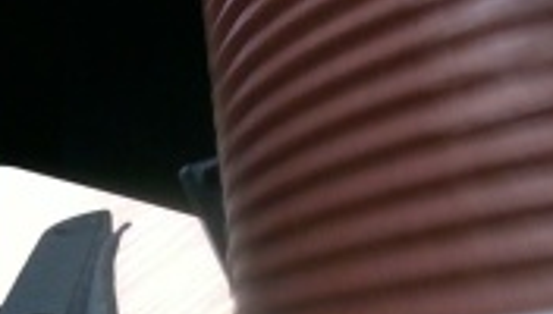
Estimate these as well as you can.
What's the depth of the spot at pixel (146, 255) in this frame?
Approximately 48.5 cm.
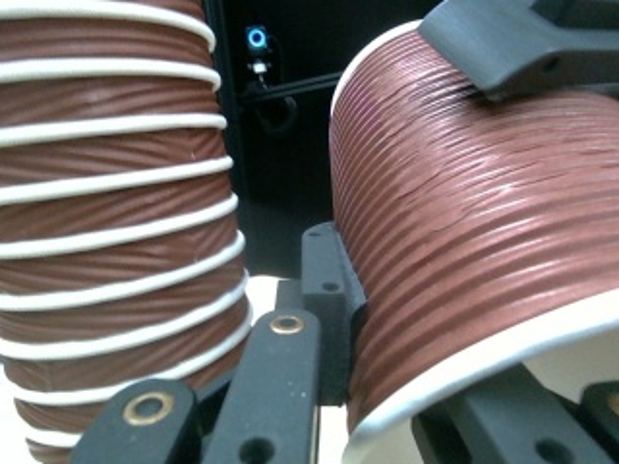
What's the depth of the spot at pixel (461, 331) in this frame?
Approximately 6.2 cm.
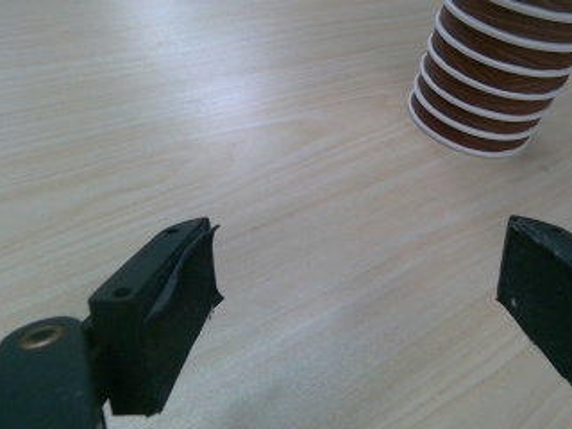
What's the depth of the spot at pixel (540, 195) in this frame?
Approximately 22.1 cm.
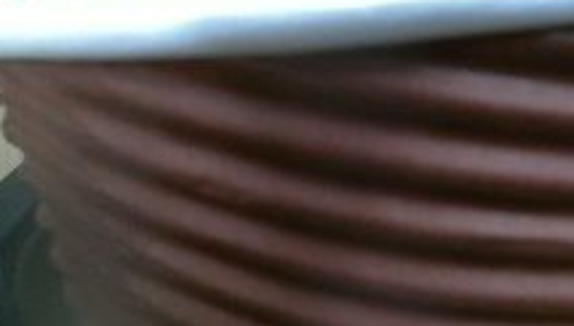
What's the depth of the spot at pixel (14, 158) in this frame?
Approximately 18.1 cm.
